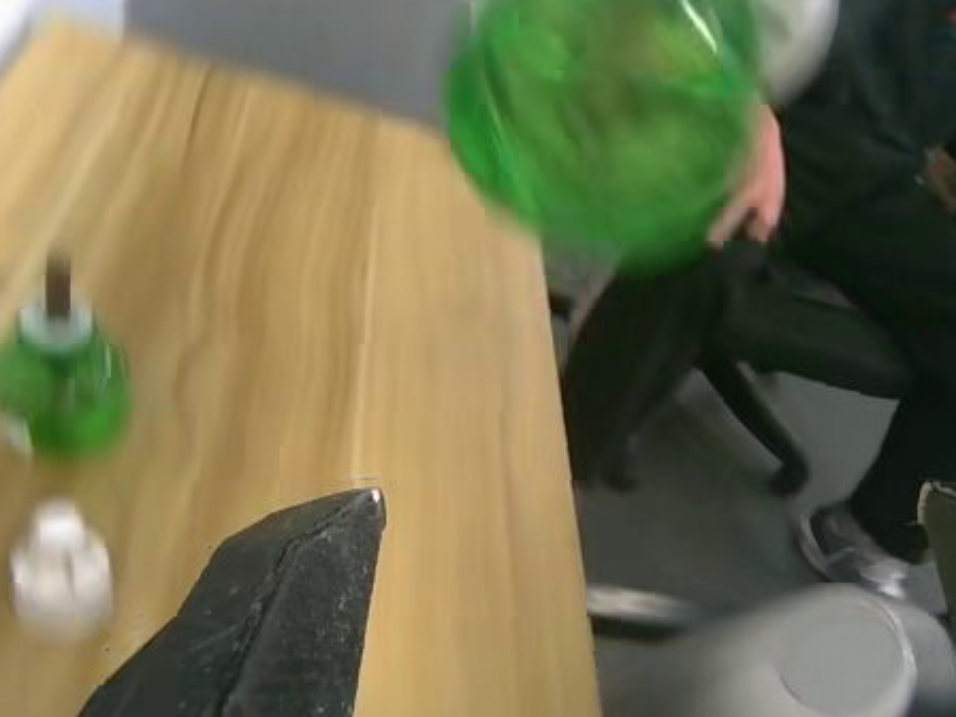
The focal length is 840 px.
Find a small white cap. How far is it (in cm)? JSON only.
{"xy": [58, 568], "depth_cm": 26.2}
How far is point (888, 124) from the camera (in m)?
0.928
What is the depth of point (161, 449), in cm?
31.6
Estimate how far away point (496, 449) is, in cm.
37.8
